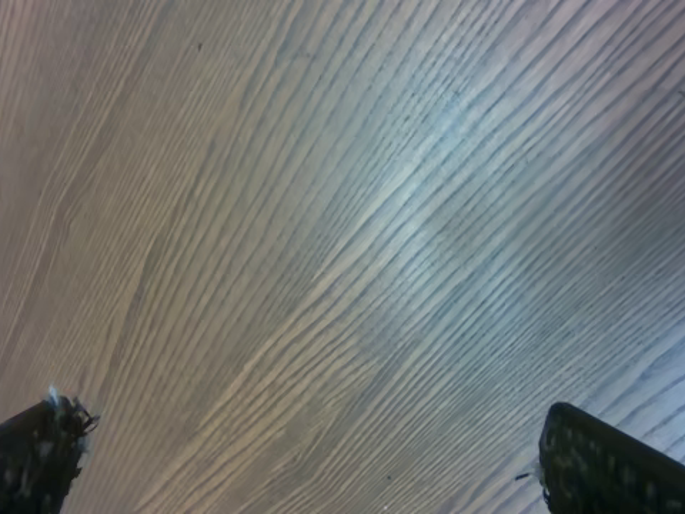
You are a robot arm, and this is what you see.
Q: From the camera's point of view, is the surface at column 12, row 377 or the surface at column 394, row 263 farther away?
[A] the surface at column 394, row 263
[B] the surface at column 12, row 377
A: [B]
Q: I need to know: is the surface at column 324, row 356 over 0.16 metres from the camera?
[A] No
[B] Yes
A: [B]
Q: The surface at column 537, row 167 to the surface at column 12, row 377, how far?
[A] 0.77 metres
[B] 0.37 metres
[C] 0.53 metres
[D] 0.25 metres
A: [C]
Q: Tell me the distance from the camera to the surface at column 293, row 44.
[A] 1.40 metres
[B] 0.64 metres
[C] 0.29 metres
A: [C]
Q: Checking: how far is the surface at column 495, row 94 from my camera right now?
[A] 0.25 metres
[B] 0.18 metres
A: [A]
